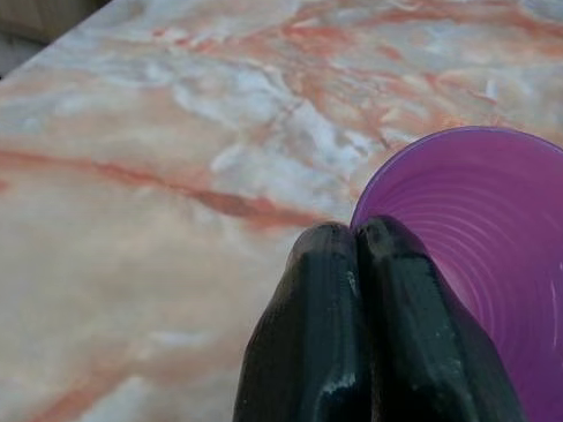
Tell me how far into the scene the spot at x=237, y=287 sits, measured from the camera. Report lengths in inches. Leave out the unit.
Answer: 8.8
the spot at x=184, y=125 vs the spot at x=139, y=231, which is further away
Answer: spot at x=184, y=125
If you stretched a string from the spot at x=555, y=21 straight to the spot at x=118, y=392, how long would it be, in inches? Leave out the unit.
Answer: 20.2
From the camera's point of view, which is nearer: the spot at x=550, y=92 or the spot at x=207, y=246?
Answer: spot at x=207, y=246
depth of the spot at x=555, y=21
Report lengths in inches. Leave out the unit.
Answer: 18.0
